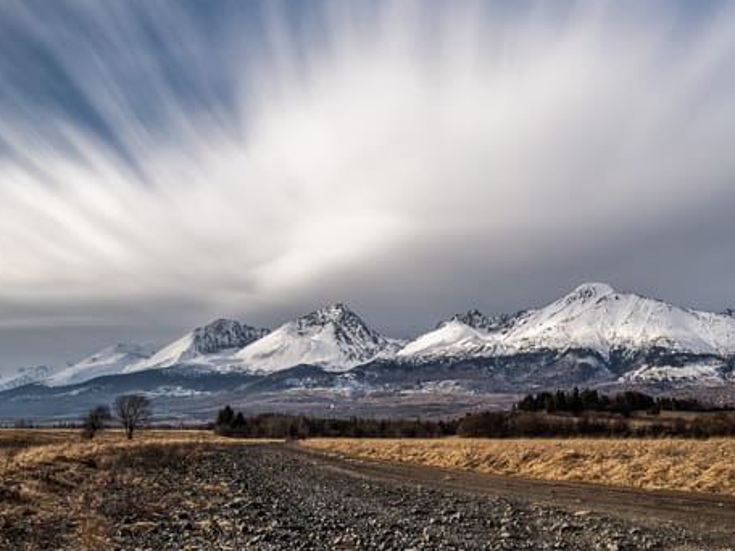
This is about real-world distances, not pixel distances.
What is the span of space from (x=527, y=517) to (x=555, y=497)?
4.98 meters

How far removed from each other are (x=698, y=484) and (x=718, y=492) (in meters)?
1.48

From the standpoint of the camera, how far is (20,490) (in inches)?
765

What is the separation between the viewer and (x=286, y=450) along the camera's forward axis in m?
65.9

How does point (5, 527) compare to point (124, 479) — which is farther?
point (124, 479)

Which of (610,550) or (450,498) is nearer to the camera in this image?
(610,550)

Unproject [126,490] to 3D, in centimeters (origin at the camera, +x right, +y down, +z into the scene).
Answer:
(-735, 719, 2376)

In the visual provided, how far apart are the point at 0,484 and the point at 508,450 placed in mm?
28224

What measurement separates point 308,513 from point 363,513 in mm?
1527

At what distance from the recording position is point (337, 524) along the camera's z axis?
54.3 ft

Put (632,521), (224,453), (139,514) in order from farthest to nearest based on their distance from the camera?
(224,453)
(139,514)
(632,521)

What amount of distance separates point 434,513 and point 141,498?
940 cm

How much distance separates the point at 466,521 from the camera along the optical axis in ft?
53.5

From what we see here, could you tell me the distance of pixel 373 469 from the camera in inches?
1509

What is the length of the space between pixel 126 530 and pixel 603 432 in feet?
210

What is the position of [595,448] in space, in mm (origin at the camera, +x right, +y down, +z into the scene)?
(13416, 10167, 34562)

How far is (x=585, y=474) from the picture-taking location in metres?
27.7

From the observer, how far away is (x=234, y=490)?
25770 mm

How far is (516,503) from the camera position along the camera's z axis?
19.3 metres

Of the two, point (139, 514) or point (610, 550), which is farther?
point (139, 514)

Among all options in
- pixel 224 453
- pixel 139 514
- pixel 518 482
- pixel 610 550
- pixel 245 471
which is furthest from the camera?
pixel 224 453

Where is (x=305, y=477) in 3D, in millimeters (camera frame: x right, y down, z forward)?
(-2263, 9679, 31817)

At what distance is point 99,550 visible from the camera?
13.4 meters
